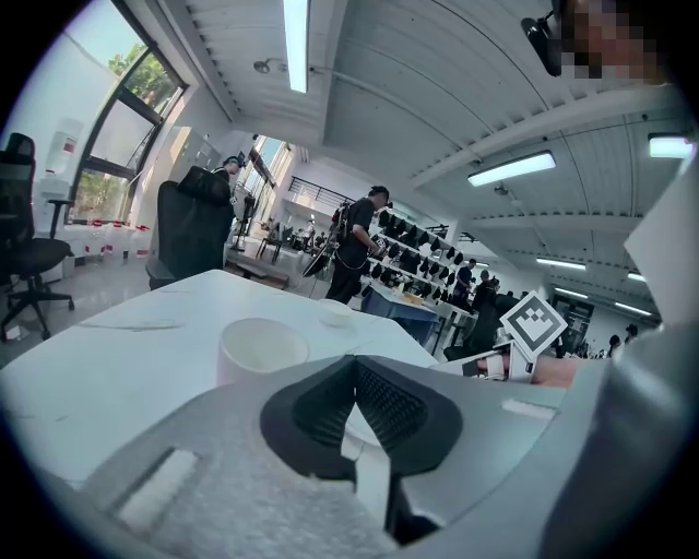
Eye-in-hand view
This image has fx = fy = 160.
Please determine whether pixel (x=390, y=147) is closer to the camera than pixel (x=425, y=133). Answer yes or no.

No

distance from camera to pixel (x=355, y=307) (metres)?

2.58

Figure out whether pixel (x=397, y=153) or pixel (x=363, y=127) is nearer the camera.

pixel (x=363, y=127)

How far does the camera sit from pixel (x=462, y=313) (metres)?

2.47

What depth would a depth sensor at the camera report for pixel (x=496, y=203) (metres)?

2.44

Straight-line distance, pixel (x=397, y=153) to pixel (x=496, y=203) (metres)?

2.13

